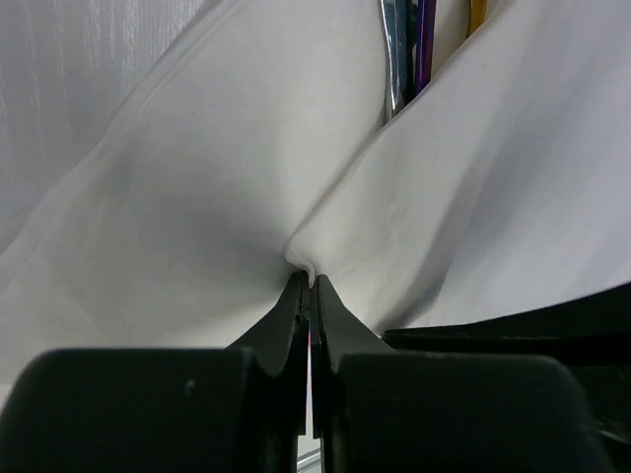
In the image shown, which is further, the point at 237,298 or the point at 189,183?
the point at 237,298

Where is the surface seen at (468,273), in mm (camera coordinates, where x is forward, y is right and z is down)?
(207, 82, 19)

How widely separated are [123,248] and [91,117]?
0.118 ft

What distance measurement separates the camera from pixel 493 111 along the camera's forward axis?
0.148 m

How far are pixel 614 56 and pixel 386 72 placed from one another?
0.125m

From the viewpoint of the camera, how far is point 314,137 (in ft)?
0.375

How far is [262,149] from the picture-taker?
0.357ft

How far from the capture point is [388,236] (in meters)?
0.155

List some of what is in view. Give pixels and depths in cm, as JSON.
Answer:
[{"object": "thin white paper napkin", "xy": [197, 197], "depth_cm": 10.7}]

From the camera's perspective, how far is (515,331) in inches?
5.75

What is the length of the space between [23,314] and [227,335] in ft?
0.210

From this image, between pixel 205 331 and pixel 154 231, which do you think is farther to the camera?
pixel 205 331

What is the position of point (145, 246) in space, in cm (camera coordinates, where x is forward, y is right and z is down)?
(10.8, -4.8, 0.2)

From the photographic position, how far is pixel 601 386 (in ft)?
0.376

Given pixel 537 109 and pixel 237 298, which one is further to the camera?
pixel 537 109

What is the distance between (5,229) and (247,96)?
0.066 m

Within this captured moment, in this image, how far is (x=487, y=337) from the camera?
151 mm

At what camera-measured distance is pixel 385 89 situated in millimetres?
118
